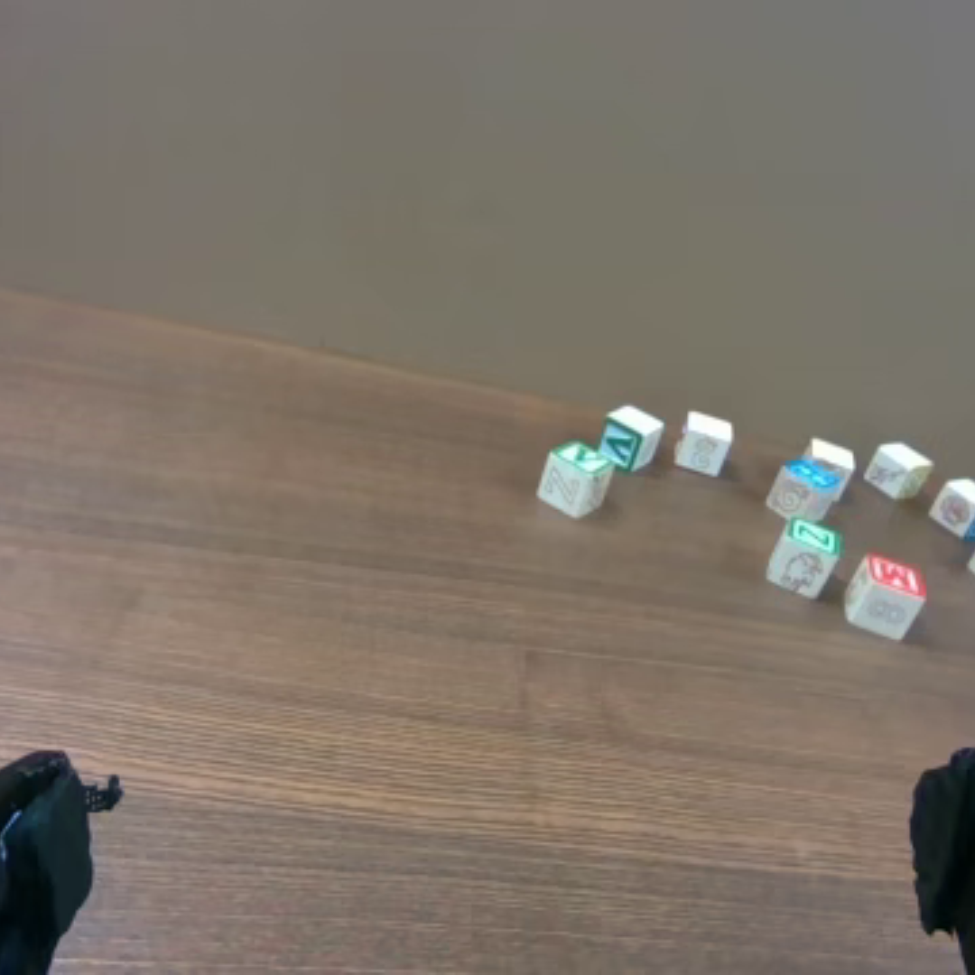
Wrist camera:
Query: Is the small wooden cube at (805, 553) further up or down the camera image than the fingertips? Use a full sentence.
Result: The small wooden cube at (805, 553) is further up in the camera image.
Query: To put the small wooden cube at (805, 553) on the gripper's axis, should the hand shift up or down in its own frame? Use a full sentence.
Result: To aim directly at the small wooden cube at (805, 553), the end effector must shift, in its own frame, down.
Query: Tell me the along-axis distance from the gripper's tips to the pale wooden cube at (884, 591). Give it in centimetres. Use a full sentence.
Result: The fingertips would draw even with the pale wooden cube at (884, 591) after a forward move of 32.5 centimetres.
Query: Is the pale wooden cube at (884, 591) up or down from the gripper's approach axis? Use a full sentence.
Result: To aim directly at the pale wooden cube at (884, 591), the end effector must shift, in its own frame, down.
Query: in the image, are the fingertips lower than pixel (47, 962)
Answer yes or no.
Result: No.
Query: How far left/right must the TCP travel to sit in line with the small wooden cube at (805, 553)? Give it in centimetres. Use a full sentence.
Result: Taken left-right from the claw, the small wooden cube at (805, 553) is located 15.9 centimetres right.
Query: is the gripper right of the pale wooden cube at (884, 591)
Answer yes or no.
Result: no
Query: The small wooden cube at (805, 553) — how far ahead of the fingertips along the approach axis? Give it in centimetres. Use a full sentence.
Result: The forward distance from the fingertips along the approach axis to the small wooden cube at (805, 553) is 34.9 centimetres.
